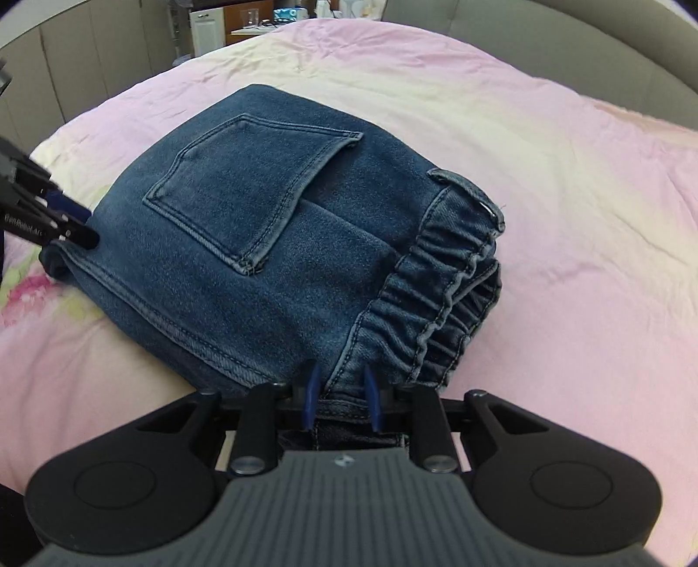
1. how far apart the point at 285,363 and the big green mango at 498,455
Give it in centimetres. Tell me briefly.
This image doesn't seem to have a big green mango in it.
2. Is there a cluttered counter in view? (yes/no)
Yes.
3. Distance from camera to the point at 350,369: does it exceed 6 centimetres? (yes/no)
Yes.
